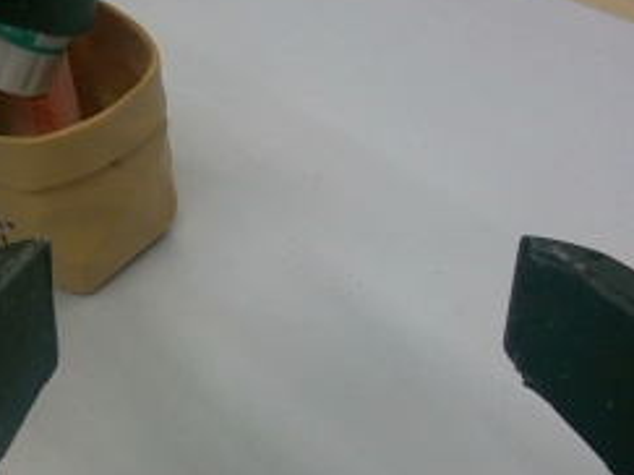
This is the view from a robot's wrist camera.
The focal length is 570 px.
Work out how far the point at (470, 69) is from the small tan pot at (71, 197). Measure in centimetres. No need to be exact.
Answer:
about 22 centimetres
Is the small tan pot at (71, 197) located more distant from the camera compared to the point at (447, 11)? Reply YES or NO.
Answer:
NO
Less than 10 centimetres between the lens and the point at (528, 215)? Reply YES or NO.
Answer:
NO
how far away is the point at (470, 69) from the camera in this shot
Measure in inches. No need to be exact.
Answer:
about 12 inches
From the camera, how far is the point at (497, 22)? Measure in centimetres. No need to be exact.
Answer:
about 34 centimetres
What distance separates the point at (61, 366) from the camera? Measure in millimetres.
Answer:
about 177 millimetres
